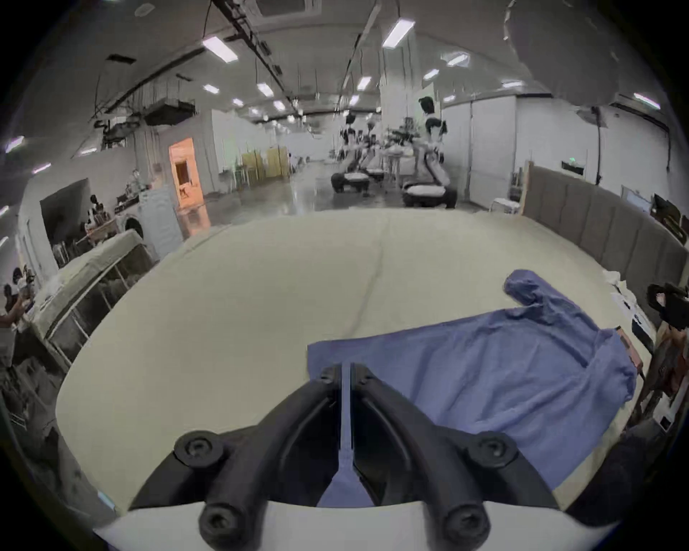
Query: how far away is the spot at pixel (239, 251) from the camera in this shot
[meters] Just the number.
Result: 0.640
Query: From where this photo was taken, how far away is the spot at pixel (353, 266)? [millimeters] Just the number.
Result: 505
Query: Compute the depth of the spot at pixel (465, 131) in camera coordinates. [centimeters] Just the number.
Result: 242.2
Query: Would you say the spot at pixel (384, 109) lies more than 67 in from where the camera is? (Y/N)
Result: Y
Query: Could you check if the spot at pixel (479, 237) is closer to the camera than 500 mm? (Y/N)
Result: N
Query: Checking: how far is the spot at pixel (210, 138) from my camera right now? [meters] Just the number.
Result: 4.425
